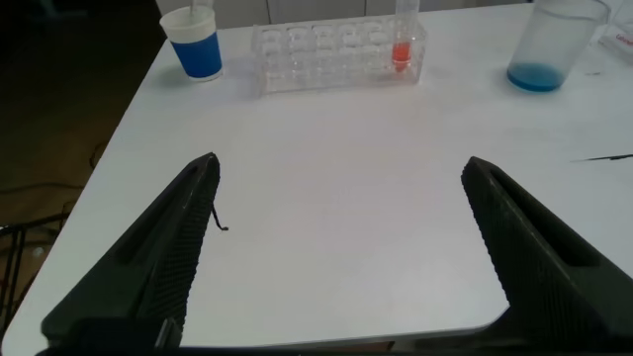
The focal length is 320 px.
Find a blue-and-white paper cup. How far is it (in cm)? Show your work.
Position in the image: (190, 28)
Endpoints: (173, 47), (217, 40)
Apparent size = √((217 − 173)² + (47 − 40)²) = 45 px
True size ≈ 6.4 cm
Depth = focal length × true size / apparent size = 320 × 6.4 / 45 = 45.5 cm
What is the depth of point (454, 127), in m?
0.403
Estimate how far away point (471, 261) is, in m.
0.288
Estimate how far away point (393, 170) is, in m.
0.363
